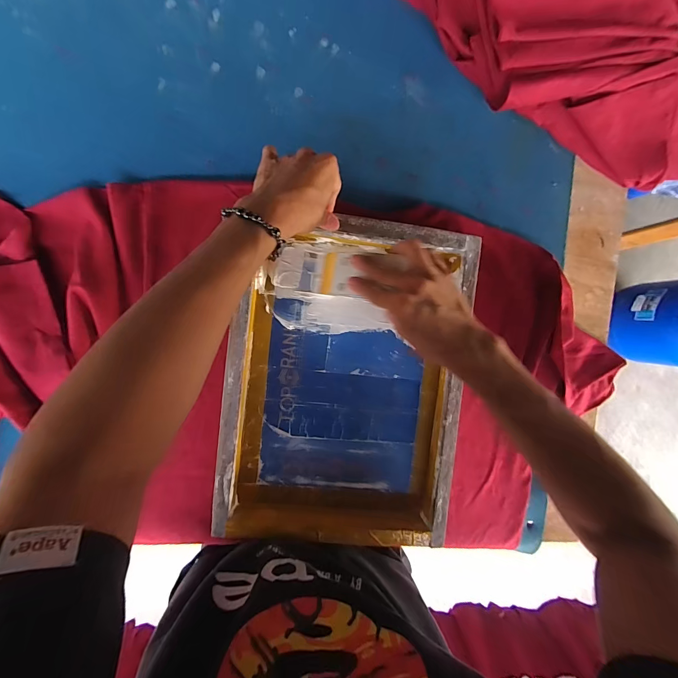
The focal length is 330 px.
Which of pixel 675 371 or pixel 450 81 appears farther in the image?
pixel 675 371

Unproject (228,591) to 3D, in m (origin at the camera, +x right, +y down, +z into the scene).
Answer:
(-0.101, 0.229, 0.297)

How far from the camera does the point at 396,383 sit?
44.8 centimetres

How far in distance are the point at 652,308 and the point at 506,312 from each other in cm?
109.8

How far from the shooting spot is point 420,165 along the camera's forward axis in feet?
1.44

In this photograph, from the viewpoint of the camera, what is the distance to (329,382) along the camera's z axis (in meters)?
0.44

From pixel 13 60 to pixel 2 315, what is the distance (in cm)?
28.8

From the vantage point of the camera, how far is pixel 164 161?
40.7 centimetres

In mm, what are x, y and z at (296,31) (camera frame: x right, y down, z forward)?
(-53, -383, 408)

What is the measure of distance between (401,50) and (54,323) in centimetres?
54.0

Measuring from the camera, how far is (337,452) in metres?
0.44

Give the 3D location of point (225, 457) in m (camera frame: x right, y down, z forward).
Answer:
(-0.135, 0.142, 0.392)

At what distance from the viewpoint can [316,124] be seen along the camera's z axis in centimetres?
41.6

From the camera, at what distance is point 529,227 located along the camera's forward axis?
45.9 centimetres

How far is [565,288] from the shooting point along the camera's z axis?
1.410 ft

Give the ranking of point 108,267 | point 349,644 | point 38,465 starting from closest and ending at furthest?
point 38,465, point 349,644, point 108,267

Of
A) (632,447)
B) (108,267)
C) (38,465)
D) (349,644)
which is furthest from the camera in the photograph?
(632,447)

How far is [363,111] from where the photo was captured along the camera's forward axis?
42.4cm

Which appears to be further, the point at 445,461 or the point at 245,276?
the point at 445,461

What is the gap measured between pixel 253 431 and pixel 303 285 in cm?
20.1

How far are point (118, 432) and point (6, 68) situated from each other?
47.2cm

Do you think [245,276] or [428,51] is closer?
[245,276]

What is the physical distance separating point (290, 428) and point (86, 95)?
1.544 feet
